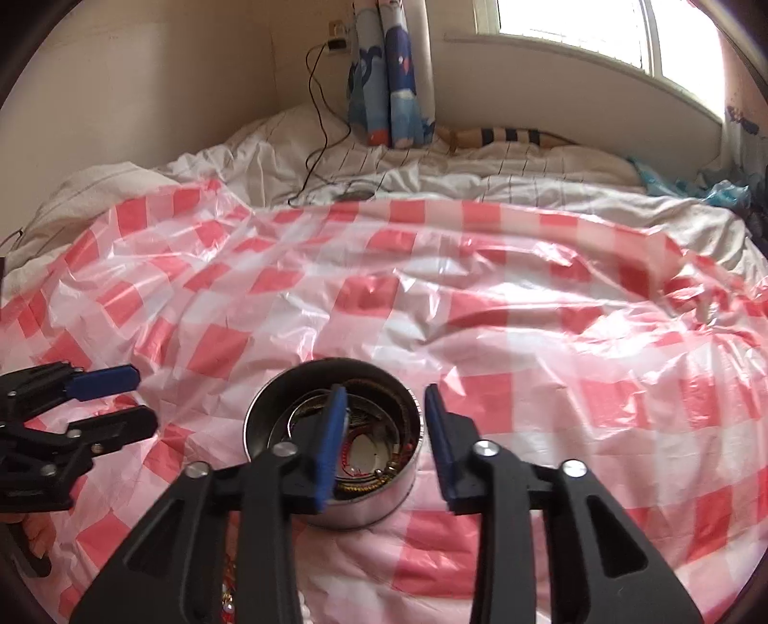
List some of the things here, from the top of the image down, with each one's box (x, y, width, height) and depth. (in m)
- black cable: [287, 43, 64, 164]; 0.649 m
- round metal container: [243, 358, 181, 171]; 0.166 m

